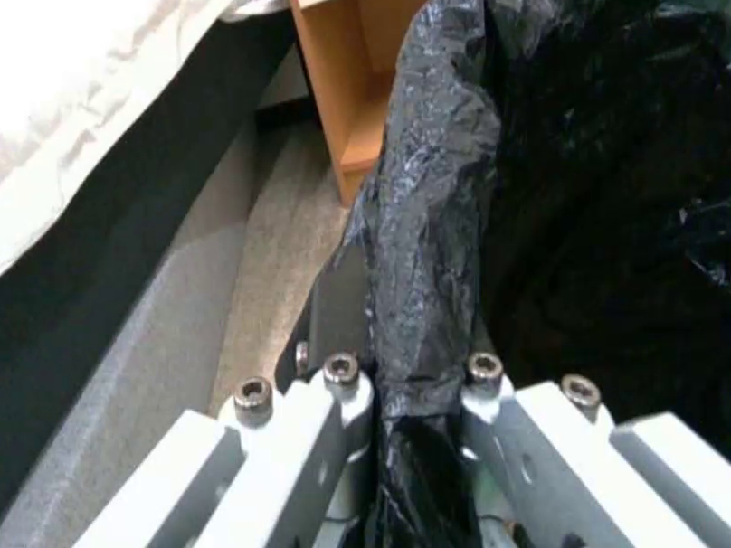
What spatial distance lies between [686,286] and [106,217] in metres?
0.454

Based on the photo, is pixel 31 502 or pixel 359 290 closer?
pixel 359 290

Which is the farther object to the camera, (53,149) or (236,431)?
(53,149)

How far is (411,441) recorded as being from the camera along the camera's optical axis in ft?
0.290

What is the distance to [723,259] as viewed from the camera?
0.190 meters

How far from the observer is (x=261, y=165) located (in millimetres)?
1029

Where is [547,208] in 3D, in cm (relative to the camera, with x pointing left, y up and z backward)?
(-7.6, 2.1, -18.7)

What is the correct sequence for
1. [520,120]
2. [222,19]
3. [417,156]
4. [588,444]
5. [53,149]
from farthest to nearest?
[222,19], [53,149], [520,120], [417,156], [588,444]

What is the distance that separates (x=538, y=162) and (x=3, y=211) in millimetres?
335

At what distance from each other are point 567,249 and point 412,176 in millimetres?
122

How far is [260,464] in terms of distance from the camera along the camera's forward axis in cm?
7.2

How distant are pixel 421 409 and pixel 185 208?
1.727 ft

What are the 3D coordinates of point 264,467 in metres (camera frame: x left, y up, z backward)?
(0.017, -0.024, -0.072)

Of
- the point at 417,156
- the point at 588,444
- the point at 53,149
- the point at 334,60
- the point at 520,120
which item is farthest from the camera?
the point at 334,60

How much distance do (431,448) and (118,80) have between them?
1.335ft

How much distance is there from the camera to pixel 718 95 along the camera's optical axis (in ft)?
0.546

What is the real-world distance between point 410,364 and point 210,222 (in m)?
0.638

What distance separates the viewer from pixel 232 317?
711 millimetres

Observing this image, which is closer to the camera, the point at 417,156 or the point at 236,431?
the point at 236,431

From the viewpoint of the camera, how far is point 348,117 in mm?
836

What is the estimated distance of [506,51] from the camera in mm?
135

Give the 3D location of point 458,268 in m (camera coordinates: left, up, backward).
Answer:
(-0.021, 0.001, -0.101)

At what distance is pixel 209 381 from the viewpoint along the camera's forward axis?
24.03 inches
